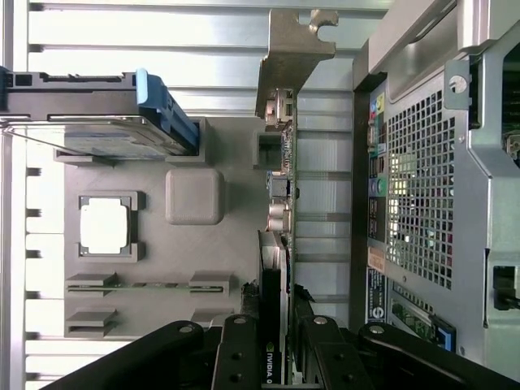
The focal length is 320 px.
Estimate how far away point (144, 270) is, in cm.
30.2
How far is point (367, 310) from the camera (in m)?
0.29
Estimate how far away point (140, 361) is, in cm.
8.3
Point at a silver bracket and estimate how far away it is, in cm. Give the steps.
Location: (457, 77)
Edges: (457, 60), (457, 109)
Apparent size = 109 − 60 = 49 px
Physical size ≈ 2.4 cm
Distance from the camera = focal length × physical size / apparent size = 320 × 2.4 / 49 = 15.7 cm
